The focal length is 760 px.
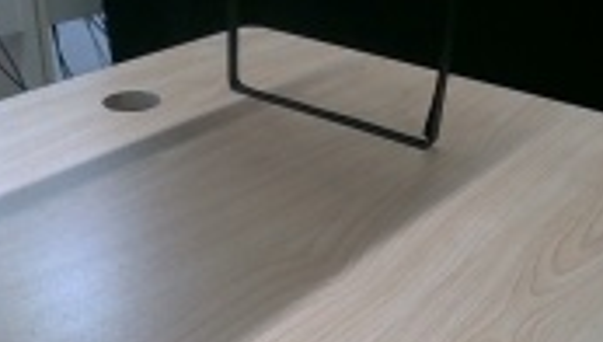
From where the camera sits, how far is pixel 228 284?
451mm

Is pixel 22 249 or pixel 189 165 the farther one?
pixel 189 165

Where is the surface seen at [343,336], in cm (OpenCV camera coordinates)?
(2.3, 9.1, 41.1)

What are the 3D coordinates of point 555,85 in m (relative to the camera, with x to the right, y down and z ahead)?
(0.392, -0.128, 1.234)

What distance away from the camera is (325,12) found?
150.8 centimetres

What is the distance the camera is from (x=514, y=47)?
125.8 cm

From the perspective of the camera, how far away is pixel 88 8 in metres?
2.00

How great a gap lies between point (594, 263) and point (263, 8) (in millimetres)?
1216

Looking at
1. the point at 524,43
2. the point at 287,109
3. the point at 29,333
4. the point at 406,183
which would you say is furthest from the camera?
the point at 524,43

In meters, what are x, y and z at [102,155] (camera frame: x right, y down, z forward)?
(-0.165, -0.012, 0.620)

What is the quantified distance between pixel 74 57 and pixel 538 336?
214.3cm

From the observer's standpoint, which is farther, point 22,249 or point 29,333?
point 22,249

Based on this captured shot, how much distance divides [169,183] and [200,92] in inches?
8.10

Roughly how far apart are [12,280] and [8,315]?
39mm

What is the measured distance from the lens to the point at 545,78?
48.82 inches

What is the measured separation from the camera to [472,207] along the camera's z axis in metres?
0.56

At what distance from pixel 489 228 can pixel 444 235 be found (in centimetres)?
3.4

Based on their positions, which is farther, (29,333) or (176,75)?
(176,75)

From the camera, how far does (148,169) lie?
0.59 metres

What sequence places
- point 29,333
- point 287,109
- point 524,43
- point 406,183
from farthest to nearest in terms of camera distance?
1. point 524,43
2. point 287,109
3. point 406,183
4. point 29,333

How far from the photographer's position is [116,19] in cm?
177.7

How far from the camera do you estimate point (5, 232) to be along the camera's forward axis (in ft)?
1.63

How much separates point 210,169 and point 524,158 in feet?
0.84
